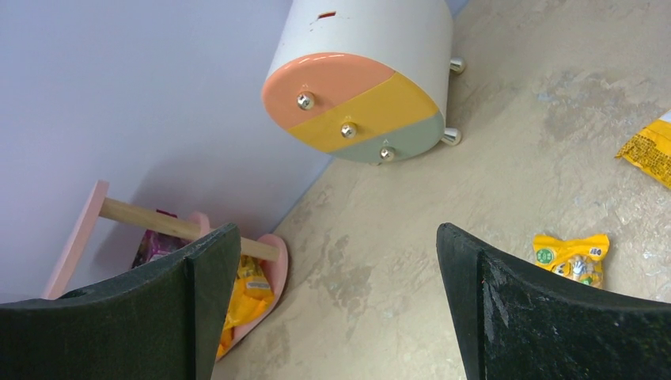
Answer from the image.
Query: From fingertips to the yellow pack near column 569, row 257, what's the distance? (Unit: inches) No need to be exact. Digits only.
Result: 11
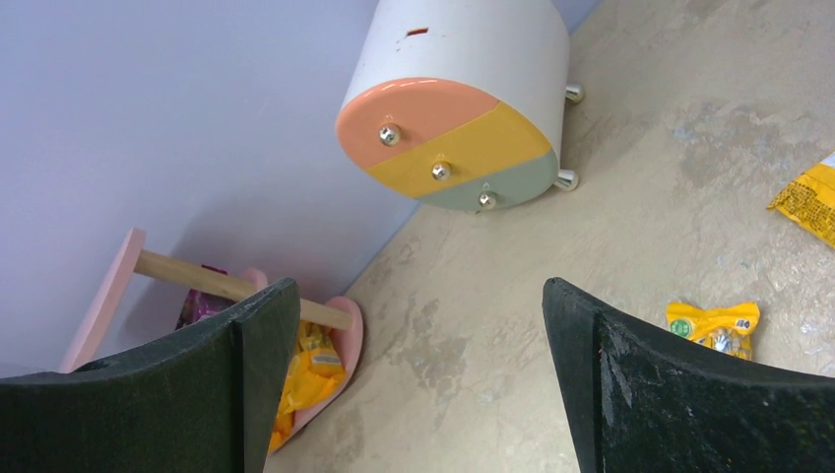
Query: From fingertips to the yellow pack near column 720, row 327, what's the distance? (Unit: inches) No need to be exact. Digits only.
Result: 11
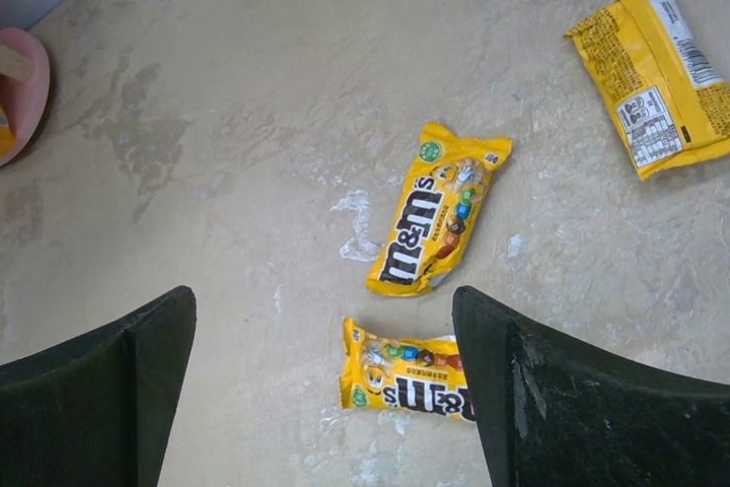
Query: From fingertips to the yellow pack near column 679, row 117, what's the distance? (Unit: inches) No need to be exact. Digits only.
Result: 10
